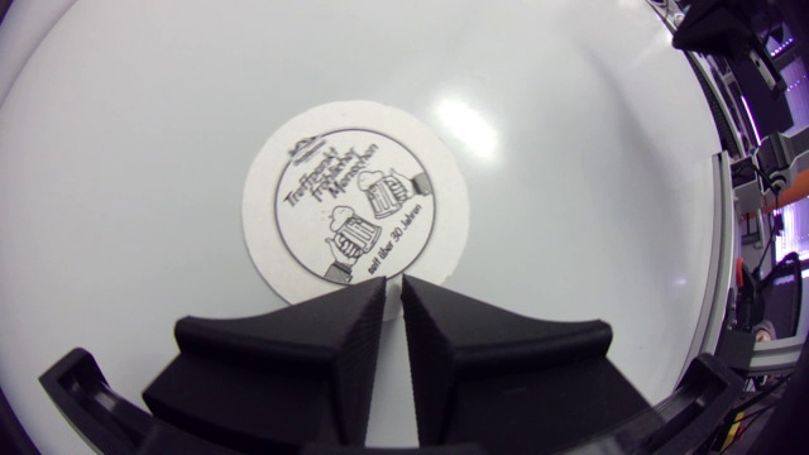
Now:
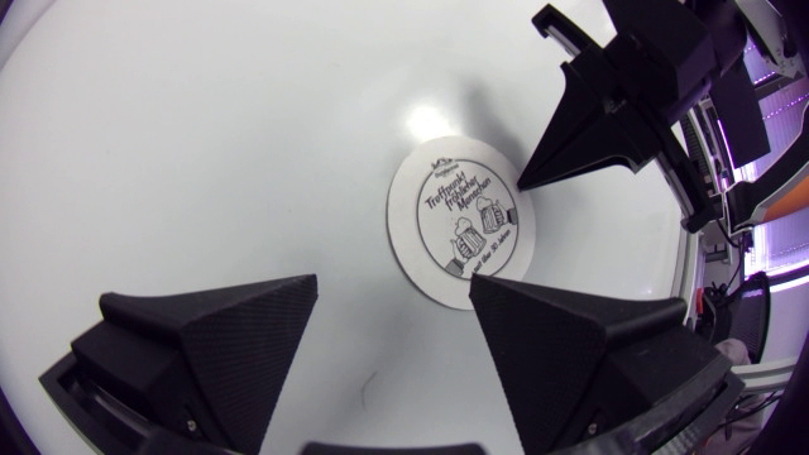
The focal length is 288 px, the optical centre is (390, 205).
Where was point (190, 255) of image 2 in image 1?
[175, 192]
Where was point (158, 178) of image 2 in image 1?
[154, 126]
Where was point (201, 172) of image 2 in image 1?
[193, 115]
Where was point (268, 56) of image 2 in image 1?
[262, 14]
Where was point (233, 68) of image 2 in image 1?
[229, 28]
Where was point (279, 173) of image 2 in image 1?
[266, 108]
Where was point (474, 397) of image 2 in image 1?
hidden
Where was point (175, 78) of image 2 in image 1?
[176, 44]
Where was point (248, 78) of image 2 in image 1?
[242, 34]
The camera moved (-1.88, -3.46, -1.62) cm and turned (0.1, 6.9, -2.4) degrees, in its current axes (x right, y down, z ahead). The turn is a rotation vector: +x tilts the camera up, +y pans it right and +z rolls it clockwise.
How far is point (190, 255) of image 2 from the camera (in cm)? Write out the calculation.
In image 1: (175, 192)
Lens distortion: too large to triangulate
Depth ~ 11.2 cm
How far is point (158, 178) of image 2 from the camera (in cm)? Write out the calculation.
In image 1: (154, 126)
Lens distortion: too large to triangulate
Depth ~ 11.3 cm
